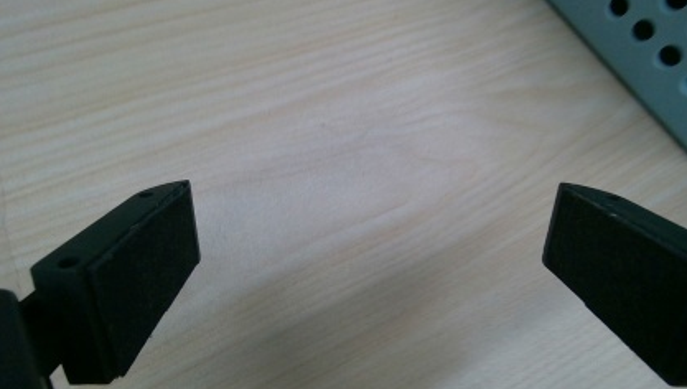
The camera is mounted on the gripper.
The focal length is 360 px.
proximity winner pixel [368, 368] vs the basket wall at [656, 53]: pixel [368, 368]
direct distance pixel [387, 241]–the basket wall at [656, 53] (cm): 13.7
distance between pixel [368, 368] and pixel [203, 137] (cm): 10.6
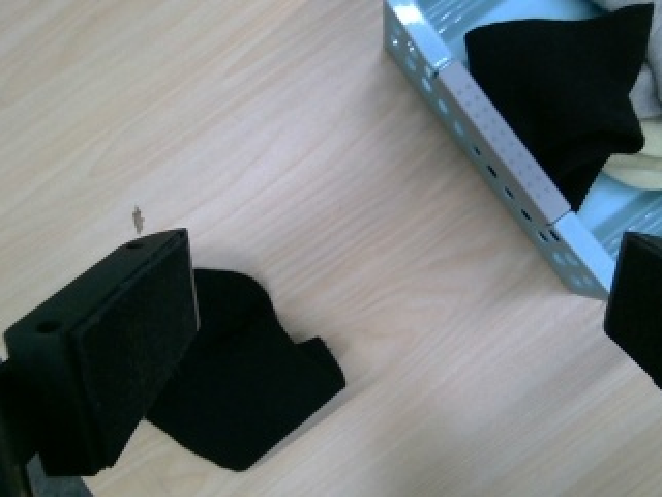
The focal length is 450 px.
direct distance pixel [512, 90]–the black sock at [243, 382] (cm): 21.1
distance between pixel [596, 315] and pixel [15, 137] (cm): 36.2
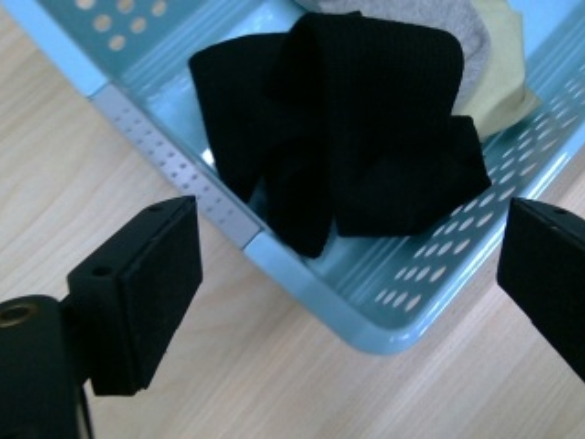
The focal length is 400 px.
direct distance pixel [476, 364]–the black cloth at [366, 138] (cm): 14.1
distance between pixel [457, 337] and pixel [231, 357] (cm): 12.5
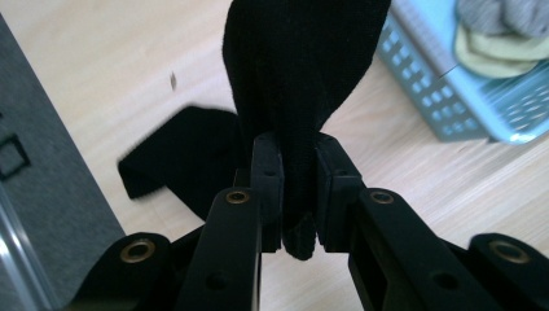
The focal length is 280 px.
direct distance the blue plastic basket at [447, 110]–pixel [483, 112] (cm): 4.6
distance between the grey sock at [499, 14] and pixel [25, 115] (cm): 120.5
